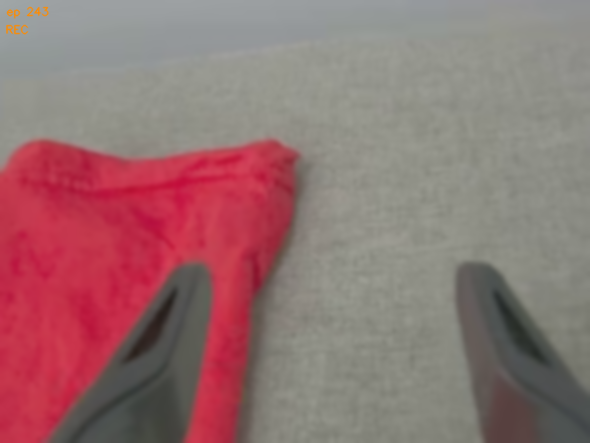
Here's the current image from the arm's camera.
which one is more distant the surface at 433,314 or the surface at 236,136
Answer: surface at 236,136
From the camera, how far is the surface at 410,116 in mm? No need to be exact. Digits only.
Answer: 243
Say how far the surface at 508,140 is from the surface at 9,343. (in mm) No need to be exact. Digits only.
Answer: 196
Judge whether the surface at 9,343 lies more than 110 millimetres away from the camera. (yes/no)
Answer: yes
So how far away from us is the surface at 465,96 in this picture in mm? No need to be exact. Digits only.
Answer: 244
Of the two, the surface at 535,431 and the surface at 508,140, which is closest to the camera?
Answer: surface at 535,431
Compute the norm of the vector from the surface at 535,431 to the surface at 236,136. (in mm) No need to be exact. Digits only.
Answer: 199
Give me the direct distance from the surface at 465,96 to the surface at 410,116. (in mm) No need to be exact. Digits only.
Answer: 24
